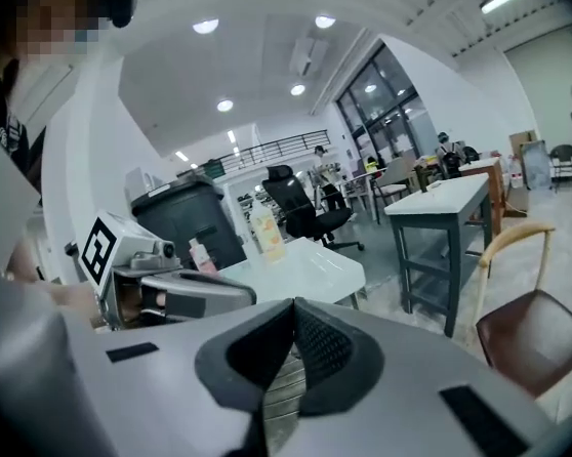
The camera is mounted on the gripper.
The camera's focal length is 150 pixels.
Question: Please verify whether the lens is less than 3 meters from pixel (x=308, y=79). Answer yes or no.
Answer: no

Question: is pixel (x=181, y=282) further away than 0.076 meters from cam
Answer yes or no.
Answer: yes

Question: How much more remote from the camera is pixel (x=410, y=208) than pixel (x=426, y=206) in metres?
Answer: 0.079 meters

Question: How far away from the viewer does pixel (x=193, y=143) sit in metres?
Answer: 5.108 meters

